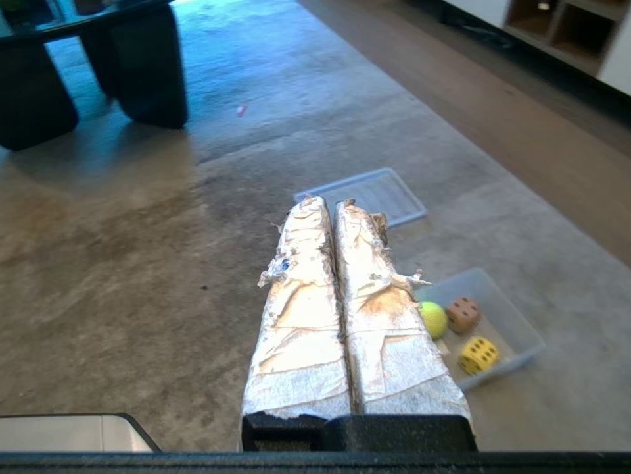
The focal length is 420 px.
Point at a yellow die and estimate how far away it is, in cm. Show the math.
Location: (480, 356)
Endpoints: (464, 369), (491, 342)
Size in pixels = √((491 - 464)² + (369 - 342)²) = 38 px
True size ≈ 6.5 cm
Depth = focal length × true size / size in pixels = 420 × 6.5 / 38 = 71.8 cm
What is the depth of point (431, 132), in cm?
121.9
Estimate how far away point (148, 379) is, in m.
0.775
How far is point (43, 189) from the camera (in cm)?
115.9
